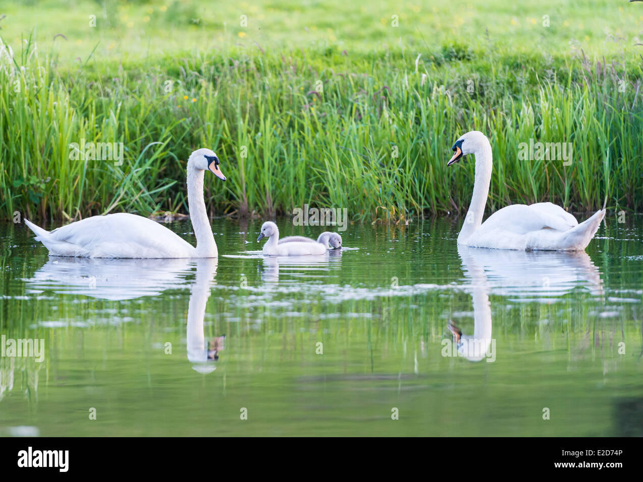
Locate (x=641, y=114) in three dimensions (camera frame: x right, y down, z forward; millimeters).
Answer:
(4479, -1776, 15459)

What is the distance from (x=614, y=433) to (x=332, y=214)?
34.4 ft

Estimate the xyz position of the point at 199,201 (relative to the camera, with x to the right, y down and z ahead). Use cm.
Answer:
(-127, -41, 1147)

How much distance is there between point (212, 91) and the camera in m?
17.3

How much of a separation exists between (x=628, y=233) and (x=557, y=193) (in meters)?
2.28

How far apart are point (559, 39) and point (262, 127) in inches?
599

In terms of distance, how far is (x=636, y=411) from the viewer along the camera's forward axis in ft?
17.2

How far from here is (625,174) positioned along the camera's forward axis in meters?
15.1

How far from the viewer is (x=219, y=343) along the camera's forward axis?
677cm

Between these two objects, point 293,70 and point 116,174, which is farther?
point 293,70

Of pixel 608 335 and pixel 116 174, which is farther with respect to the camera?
pixel 116 174

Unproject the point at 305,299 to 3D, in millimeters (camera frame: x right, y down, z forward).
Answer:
(-122, 449, 8484)

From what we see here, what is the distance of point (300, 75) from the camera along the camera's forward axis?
20812 millimetres

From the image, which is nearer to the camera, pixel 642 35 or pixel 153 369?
pixel 153 369

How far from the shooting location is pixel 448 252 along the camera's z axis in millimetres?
11627

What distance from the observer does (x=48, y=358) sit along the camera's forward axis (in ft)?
21.1

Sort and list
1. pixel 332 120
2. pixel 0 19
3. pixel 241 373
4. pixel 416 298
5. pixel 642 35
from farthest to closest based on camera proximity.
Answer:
pixel 642 35, pixel 332 120, pixel 0 19, pixel 416 298, pixel 241 373

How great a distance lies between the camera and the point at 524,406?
17.5 feet

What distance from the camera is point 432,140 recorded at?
50.0 ft

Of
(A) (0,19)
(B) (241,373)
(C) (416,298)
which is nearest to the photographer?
(B) (241,373)

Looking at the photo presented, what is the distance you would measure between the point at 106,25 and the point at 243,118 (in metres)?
17.9

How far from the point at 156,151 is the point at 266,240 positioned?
423cm

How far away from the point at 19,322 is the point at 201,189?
4.38m
